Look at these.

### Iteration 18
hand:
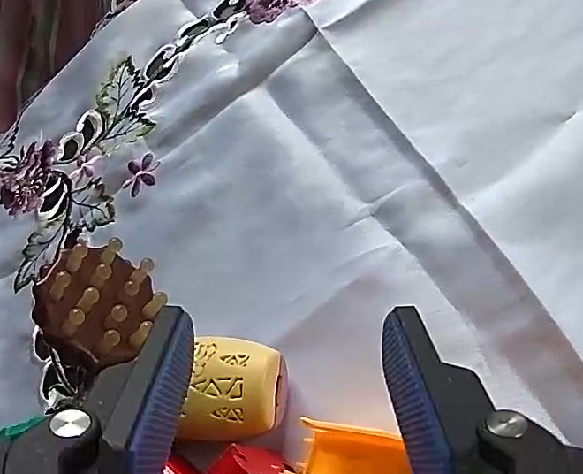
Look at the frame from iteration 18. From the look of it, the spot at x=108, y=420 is 82 millimetres from the camera.

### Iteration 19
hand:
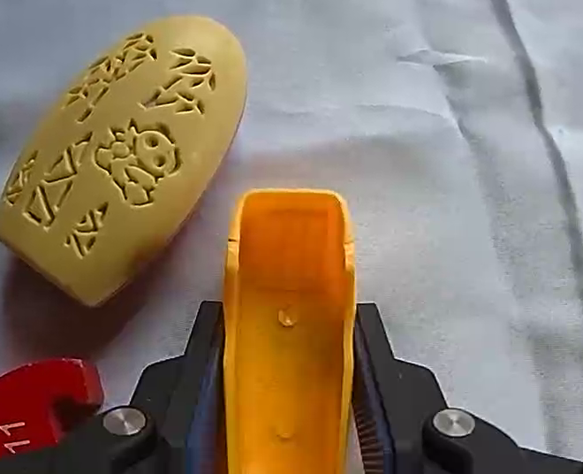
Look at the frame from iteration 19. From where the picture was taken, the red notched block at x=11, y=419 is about 100 millimetres away.
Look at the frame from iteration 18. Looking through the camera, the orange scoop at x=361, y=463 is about 173 millimetres away.
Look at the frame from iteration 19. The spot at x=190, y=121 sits 112 millimetres from the camera.
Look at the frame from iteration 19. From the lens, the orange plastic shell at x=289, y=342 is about 119 millimetres away.
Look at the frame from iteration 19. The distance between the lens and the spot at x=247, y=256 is 119 millimetres.
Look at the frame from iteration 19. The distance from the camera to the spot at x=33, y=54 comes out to 137 millimetres.
